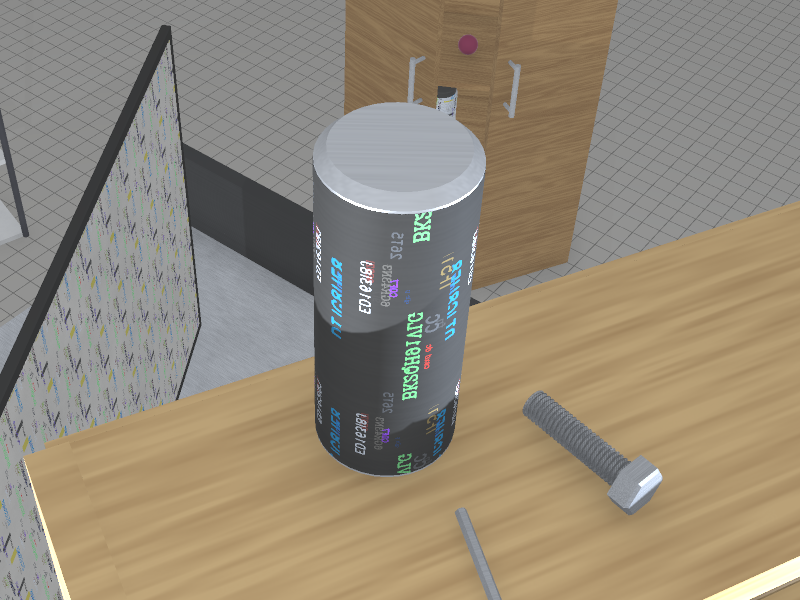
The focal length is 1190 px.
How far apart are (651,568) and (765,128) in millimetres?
2955

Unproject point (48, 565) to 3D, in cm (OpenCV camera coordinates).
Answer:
(-24.5, 18.5, 82.9)

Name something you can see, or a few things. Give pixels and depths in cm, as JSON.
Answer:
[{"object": "bolt", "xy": [596, 454], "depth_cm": 43.4}]

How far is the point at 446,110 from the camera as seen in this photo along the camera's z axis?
264.8 centimetres

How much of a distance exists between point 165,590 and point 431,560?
0.091 meters

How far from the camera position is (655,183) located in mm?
2988

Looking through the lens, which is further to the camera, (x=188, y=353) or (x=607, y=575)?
(x=188, y=353)

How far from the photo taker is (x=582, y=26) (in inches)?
90.07

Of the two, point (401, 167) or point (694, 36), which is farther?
point (694, 36)

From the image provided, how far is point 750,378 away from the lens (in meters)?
0.482

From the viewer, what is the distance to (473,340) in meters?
0.490

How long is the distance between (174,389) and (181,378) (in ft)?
0.092

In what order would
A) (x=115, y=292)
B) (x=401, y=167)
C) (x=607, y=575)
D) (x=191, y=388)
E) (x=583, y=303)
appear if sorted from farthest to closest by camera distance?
(x=191, y=388), (x=115, y=292), (x=583, y=303), (x=607, y=575), (x=401, y=167)

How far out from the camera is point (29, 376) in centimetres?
75.2

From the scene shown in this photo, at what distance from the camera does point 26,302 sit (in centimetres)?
259.1

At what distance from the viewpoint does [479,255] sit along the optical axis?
260.7 cm

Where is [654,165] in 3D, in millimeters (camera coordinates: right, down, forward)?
(650, -344, 3041)

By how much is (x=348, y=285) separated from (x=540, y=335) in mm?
144
